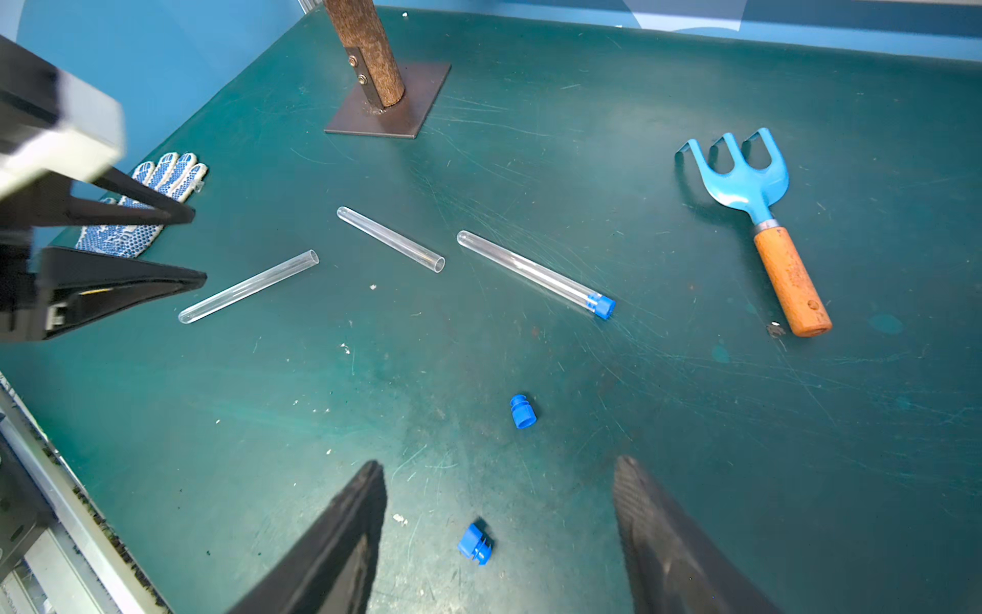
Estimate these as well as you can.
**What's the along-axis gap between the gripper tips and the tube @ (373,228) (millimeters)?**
307 millimeters

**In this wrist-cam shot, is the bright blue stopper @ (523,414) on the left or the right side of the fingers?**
Right

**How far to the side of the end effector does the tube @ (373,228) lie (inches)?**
5.3 inches to the left

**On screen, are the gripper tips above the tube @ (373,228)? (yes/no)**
No

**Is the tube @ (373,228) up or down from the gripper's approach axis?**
Down

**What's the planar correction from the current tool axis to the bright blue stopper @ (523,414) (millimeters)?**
22 millimeters to the right / 108 millimeters down

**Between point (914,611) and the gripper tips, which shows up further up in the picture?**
The gripper tips

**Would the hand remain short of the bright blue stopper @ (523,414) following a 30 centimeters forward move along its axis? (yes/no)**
No

